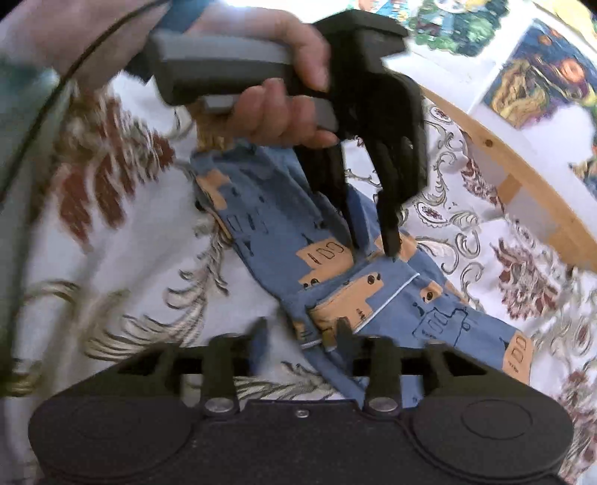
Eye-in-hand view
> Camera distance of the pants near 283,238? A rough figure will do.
Approximately 23 centimeters.
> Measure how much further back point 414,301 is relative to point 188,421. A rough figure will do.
The gap is 17 centimeters.
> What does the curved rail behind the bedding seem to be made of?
Light-coloured wood
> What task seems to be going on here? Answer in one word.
Folding
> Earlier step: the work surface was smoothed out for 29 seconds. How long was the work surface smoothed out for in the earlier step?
29 seconds
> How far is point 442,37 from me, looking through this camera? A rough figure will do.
I'd estimate 54 centimeters.
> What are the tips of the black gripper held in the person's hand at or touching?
Its tips are at the blue fabric item with orange patches.
